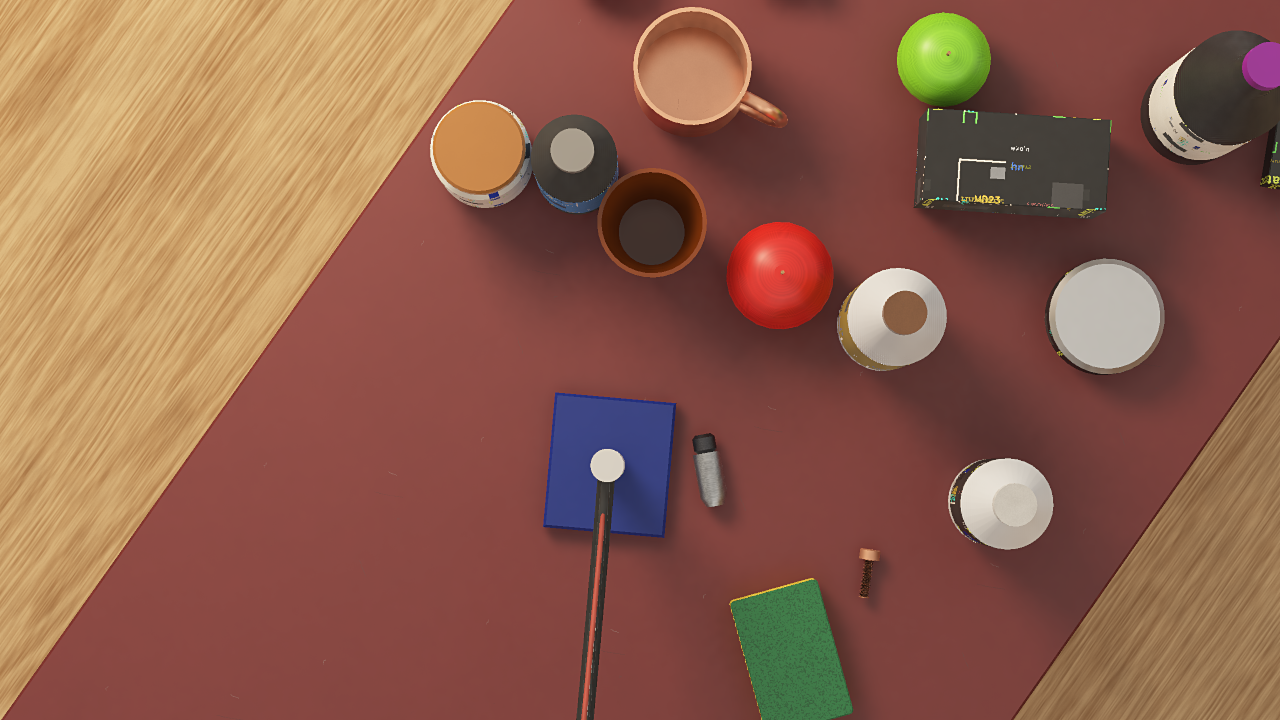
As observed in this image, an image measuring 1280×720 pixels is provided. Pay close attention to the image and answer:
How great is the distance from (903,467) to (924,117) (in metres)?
0.26

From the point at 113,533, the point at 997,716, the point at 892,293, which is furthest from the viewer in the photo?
the point at 113,533

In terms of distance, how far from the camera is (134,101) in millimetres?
3021

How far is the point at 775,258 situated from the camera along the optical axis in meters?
2.32

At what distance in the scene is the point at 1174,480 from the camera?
2390 mm

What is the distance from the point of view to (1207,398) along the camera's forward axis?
2391 millimetres

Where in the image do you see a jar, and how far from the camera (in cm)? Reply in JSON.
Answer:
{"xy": [482, 154], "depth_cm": 229.8}

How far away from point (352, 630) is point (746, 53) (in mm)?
517

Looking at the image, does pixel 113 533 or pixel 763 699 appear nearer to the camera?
pixel 763 699

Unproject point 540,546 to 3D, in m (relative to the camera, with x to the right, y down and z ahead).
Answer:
(-0.074, 0.139, 2.388)

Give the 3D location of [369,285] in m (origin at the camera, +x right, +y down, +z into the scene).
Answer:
(-0.201, -0.055, 2.394)

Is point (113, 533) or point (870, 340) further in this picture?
point (113, 533)

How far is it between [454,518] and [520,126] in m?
0.30

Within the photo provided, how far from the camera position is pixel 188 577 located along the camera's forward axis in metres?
2.39

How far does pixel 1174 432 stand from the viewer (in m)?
2.39

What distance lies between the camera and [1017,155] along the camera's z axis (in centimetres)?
232.2

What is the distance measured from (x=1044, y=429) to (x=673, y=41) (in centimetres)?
40.0

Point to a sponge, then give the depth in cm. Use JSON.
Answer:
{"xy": [791, 653], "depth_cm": 235.4}

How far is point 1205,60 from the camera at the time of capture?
7.193ft
